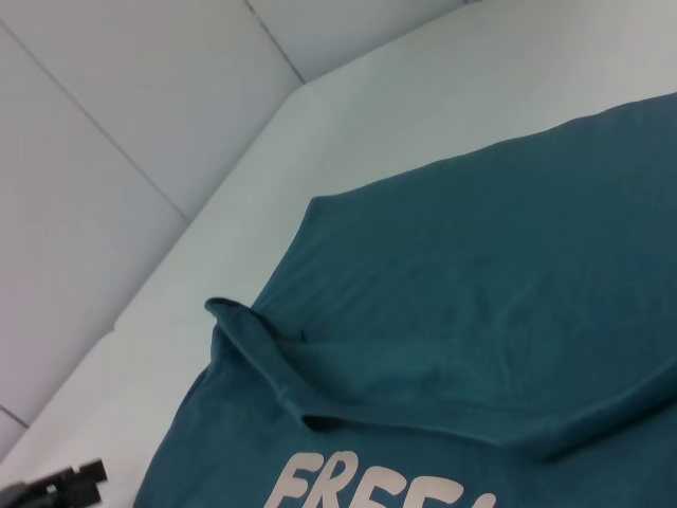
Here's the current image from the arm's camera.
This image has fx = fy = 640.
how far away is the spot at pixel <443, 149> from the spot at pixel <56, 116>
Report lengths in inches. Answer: Approximately 21.7 inches.
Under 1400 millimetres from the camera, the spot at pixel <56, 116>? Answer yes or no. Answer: yes
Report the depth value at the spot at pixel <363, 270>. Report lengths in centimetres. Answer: Around 57.8 centimetres.
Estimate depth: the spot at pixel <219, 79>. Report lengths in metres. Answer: It's 1.076 metres away.
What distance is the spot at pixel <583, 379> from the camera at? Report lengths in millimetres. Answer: The spot at pixel <583, 379> sits about 350 millimetres away.
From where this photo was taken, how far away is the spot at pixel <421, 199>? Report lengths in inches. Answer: Close to 23.9 inches.
